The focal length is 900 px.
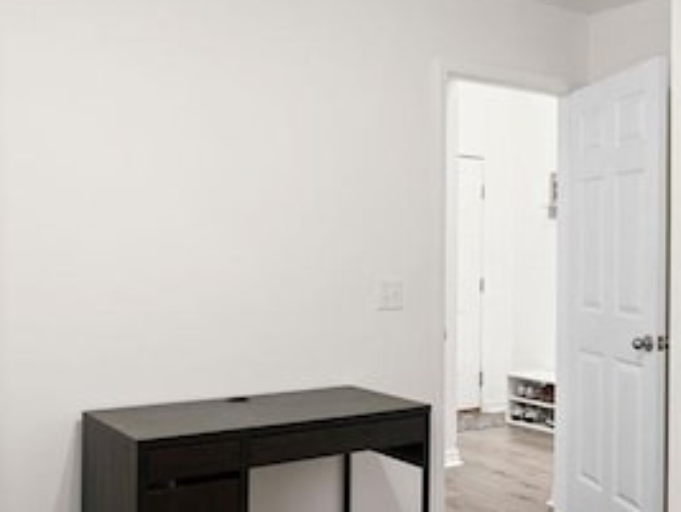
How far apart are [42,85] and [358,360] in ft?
5.24

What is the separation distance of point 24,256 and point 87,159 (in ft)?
1.28

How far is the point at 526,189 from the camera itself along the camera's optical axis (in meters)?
7.10

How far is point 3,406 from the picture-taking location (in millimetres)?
2862

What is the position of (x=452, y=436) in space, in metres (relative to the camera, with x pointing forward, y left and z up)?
(5.36, -0.68, -1.10)

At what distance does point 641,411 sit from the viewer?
3.59 meters

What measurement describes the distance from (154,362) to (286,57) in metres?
1.27

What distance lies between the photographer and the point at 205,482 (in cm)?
267

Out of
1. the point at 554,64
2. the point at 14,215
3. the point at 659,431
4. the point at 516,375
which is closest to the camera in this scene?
the point at 14,215

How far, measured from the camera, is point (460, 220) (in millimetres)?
6844

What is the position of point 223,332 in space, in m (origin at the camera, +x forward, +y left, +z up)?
(3.32, 0.43, -0.29)

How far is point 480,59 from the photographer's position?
4021 millimetres

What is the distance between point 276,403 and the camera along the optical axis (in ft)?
10.6

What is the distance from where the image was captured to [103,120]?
10.1ft

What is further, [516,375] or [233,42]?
[516,375]

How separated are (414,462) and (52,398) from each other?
4.25 ft

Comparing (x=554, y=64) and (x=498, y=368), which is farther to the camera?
(x=498, y=368)

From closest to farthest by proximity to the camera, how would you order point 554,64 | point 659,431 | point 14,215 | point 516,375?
point 14,215 < point 659,431 < point 554,64 < point 516,375

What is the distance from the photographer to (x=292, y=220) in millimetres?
3498

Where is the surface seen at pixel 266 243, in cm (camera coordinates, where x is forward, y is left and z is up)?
(343, 28, 5)

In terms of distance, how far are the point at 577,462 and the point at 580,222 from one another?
1132 millimetres

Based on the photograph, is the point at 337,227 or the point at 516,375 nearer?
the point at 337,227

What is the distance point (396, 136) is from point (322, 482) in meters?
1.46
